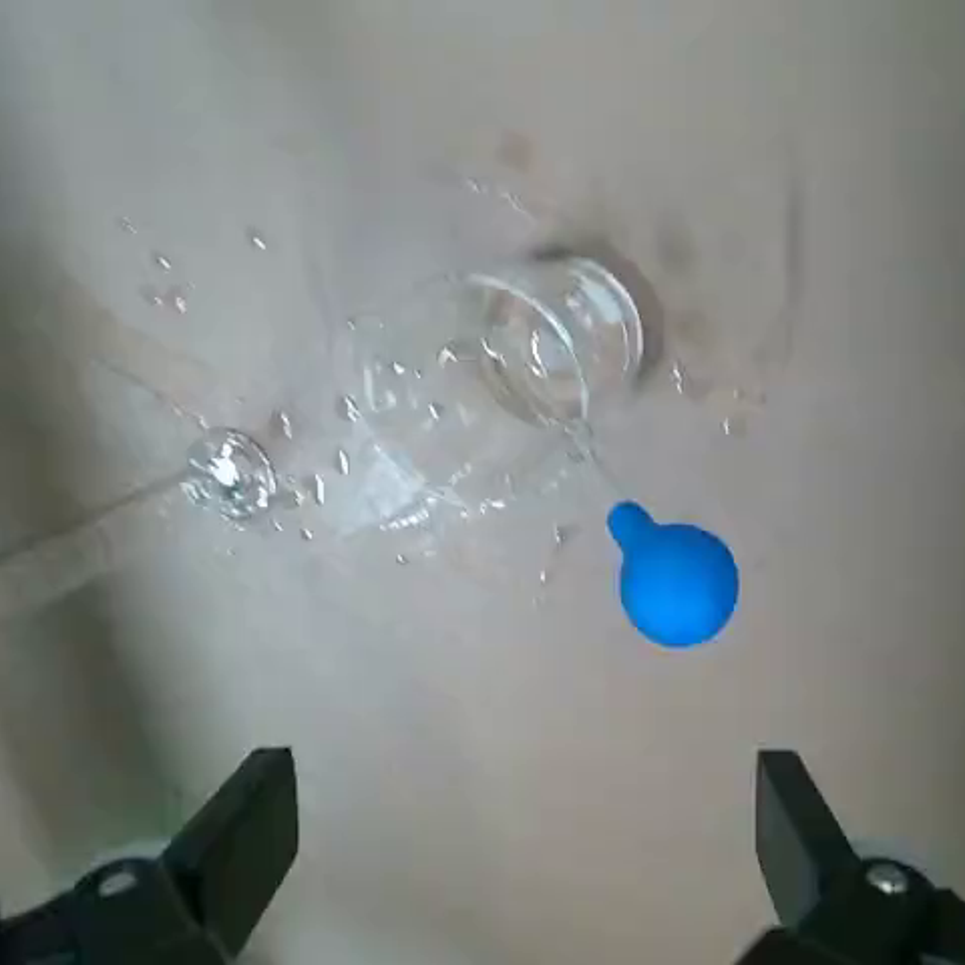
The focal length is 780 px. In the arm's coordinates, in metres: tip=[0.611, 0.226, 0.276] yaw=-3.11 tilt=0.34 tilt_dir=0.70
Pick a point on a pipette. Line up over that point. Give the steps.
Pipette: at (678, 584)
Going straight down, the gripper lands at: (614, 598)
Gap right in the image ≈ 0.019 m
Gap up in the image ≈ 0.009 m
Image right, in the arm's axes = (cos(yaw), sin(yaw)) = (cos(-3.11), sin(-3.11)) = (-1.000, -0.032)
Image up, in the arm's axes = (-sin(yaw), cos(yaw)) = (0.032, -1.000)
Move = gap right × image right + gap up × image up = 0.019 × (-1.000, -0.032) + 0.009 × (0.032, -1.000) = (-0.019, -0.010) m
Goal = tip + move = (0.611, 0.226) + (-0.019, -0.010) = (0.592, 0.216) m
Length of the move = √((-0.019)² + (-0.010)²) = 0.021 m
Lined up before moving (within 0.02 m)? 0.021 ≥ 0.02, so no
